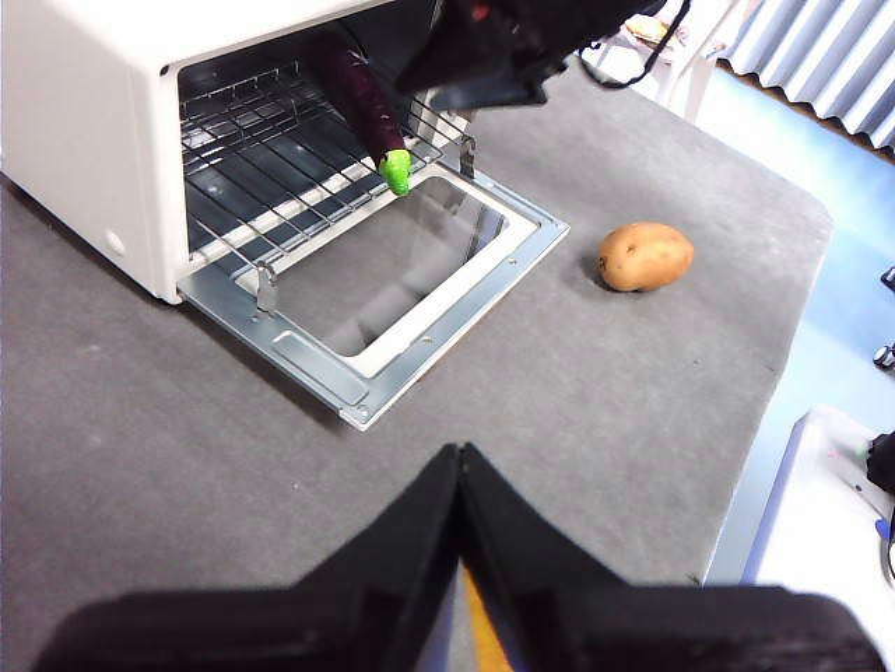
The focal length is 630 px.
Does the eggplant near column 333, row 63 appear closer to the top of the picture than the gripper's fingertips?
yes
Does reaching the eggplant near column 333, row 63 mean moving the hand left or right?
left
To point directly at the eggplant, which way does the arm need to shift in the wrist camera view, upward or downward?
up
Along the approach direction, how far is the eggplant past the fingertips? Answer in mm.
410 millimeters
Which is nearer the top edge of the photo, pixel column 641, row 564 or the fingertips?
the fingertips
